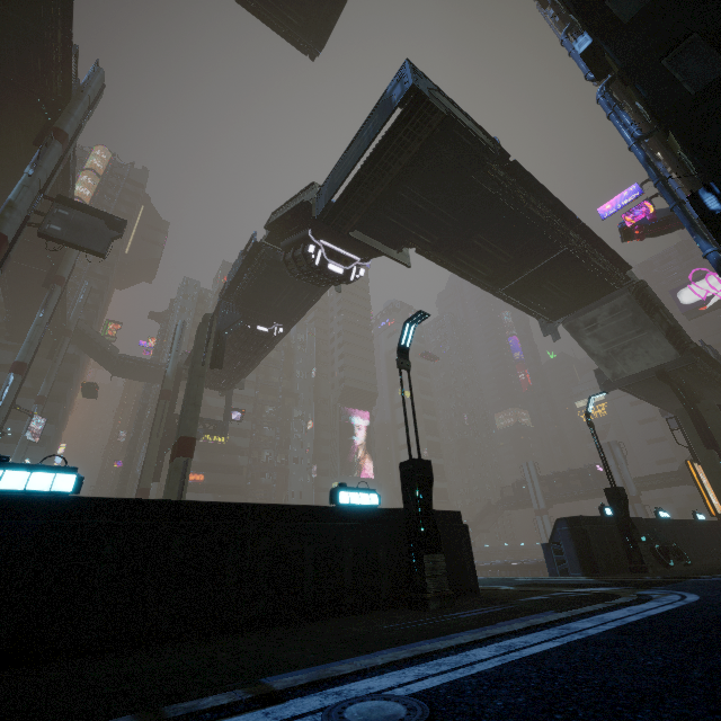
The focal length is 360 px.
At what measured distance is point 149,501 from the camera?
5934 mm

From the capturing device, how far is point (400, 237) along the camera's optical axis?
55.4 ft

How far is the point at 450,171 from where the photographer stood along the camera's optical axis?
14.1 m

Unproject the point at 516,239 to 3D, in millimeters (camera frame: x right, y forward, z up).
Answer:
(7520, 17375, 5837)

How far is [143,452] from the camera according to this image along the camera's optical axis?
5122cm

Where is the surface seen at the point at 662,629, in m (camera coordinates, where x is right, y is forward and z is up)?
(3.78, 4.51, -3.36)

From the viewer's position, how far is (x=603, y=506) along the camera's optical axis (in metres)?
14.9

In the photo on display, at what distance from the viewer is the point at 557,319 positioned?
23609 millimetres

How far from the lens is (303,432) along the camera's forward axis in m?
70.1

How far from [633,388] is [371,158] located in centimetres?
2590

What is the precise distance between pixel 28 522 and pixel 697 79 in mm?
13132

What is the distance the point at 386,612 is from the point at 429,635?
108 inches

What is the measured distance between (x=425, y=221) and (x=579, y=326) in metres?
15.0

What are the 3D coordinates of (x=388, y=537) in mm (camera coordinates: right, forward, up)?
(621, 8109, -3991)

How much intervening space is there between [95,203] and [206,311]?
2480cm

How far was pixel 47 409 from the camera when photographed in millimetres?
47844

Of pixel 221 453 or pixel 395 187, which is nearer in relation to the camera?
pixel 395 187

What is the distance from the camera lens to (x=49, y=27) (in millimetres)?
21094

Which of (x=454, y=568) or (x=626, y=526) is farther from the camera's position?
(x=626, y=526)

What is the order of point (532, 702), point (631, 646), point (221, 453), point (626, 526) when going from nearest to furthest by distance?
1. point (532, 702)
2. point (631, 646)
3. point (626, 526)
4. point (221, 453)

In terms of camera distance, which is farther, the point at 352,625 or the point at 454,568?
the point at 454,568

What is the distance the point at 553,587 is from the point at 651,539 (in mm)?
7991

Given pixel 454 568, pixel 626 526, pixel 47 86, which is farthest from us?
pixel 47 86
